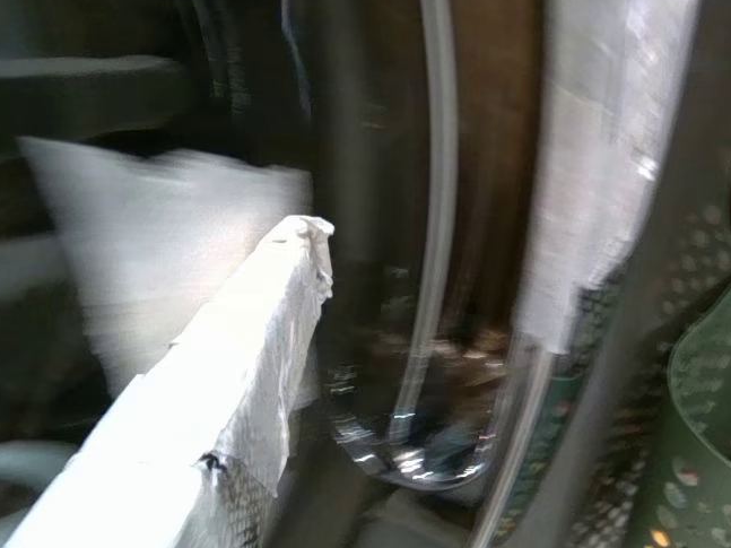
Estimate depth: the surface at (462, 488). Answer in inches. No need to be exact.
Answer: 13 in
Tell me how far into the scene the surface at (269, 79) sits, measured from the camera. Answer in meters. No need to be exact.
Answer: 0.21 m
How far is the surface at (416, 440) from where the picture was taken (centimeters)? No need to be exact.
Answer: 30 cm
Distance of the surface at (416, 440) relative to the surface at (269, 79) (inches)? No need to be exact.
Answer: 6 in
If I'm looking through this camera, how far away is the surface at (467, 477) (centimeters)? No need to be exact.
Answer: 32 cm
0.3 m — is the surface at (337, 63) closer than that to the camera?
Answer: Yes
